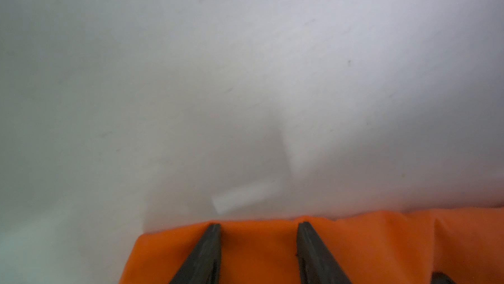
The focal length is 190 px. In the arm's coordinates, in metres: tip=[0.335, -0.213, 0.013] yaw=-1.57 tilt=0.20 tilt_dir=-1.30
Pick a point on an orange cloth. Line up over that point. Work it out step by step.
Orange cloth: at (257, 252)
Spot straight below the gripper: (262, 231)
Offset right in the picture ≈ -0.004 m
Offset up in the picture ≈ -0.005 m
Picture right, in the arm's axes = (cos(yaw), sin(yaw)) = (cos(-1.57), sin(-1.57)) = (0.001, -1.000)
Picture up, in the arm's axes = (-sin(yaw), cos(yaw)) = (1.000, 0.001)
Move = offset right · picture right + offset up · picture up = -0.004 · (0.001, -1.000) + (-0.005) · (1.000, 0.001) = (-0.005, 0.004) m
Target = tip + move = (0.335, -0.213) + (-0.005, 0.004) = (0.330, -0.209) m
Distance to move = √((-0.005)² + 0.004²) = 0.006 m
Lined up to begin with (within 0.02 m)? 0.006 < 0.02, so yes
